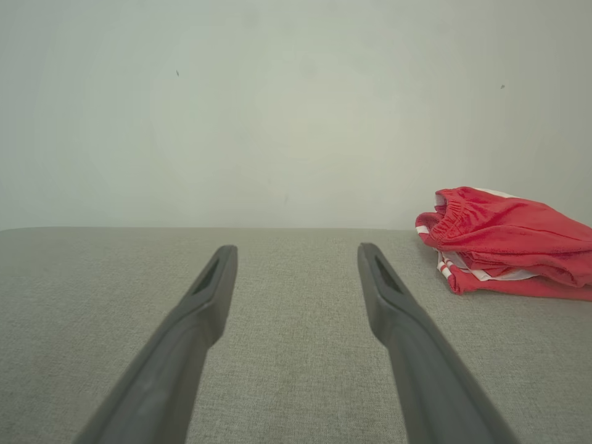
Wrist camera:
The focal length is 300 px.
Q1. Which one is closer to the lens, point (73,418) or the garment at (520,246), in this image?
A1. Point (73,418)

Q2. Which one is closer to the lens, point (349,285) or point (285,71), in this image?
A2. Point (349,285)

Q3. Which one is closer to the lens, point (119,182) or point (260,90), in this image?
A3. Point (260,90)

